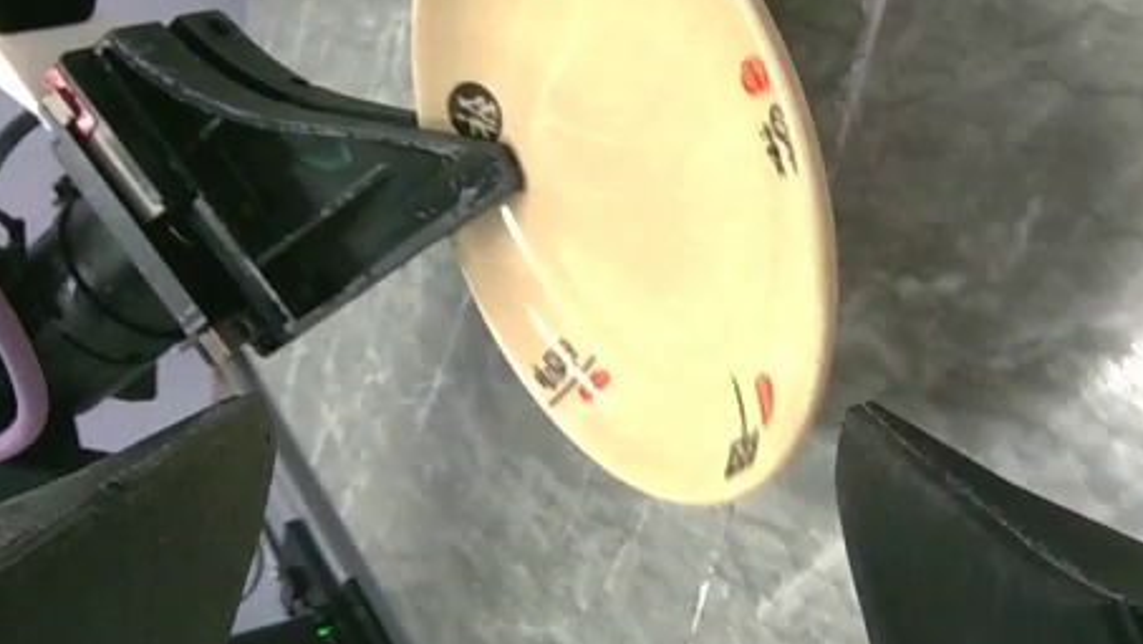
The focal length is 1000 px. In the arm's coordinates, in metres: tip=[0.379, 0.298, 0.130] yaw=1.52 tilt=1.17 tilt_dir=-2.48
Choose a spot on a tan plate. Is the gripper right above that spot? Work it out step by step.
Tan plate: pixel (654, 279)
Going straight down, the gripper lands at: (810, 383)
Gap right in the picture ≈ -0.070 m
Gap up in the picture ≈ 0.012 m
Picture right, in the arm's axes = (cos(yaw), sin(yaw)) = (cos(1.52), sin(1.52)) = (0.051, 0.999)
Picture up, in the arm's axes = (-sin(yaw), cos(yaw)) = (-0.999, 0.051)
Move = gap right × picture right + gap up × picture up = -0.070 × (0.051, 0.999) + 0.012 × (-0.999, 0.051) = (-0.016, -0.069) m
New position = tip + move = (0.379, 0.298) + (-0.016, -0.069) = (0.363, 0.229) m
Length of the move = √((-0.016)² + (-0.069)²) = 0.071 m
Lined up (within 0.02 m)? 0.071 ≥ 0.02, so no
